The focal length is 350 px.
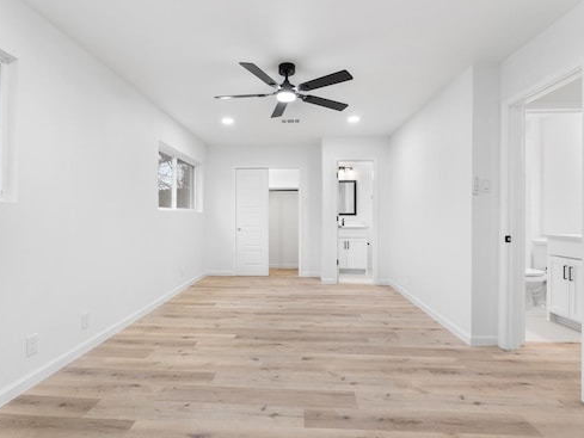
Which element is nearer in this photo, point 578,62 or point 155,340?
point 578,62

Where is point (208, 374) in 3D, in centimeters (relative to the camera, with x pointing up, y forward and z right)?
(-110, 245, -59)

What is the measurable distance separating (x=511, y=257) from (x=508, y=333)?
641mm

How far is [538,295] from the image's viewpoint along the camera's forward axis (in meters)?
4.38

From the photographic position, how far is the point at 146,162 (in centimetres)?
395

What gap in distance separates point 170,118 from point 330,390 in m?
3.96

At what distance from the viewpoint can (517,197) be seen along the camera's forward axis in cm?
296

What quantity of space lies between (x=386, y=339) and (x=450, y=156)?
74.8 inches

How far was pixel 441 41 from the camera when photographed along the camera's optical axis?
8.85 ft

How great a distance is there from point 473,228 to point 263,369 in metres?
2.14

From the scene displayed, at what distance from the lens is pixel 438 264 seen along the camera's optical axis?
12.6 ft

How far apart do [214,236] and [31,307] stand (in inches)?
177

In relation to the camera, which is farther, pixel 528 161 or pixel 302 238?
pixel 302 238

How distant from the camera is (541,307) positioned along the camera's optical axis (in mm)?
4334

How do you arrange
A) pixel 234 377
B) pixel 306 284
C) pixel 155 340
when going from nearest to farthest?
1. pixel 234 377
2. pixel 155 340
3. pixel 306 284

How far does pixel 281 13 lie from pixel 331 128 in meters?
3.10

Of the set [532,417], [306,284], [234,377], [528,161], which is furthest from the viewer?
[306,284]

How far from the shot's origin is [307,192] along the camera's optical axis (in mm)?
6639

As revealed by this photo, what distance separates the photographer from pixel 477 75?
3.10m

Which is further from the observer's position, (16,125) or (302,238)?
(302,238)

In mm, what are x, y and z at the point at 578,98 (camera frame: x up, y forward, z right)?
(1081, 3201, 2568)

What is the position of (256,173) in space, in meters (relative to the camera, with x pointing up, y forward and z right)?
(0.88, 6.81, -0.70)

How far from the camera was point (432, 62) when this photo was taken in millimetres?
3077
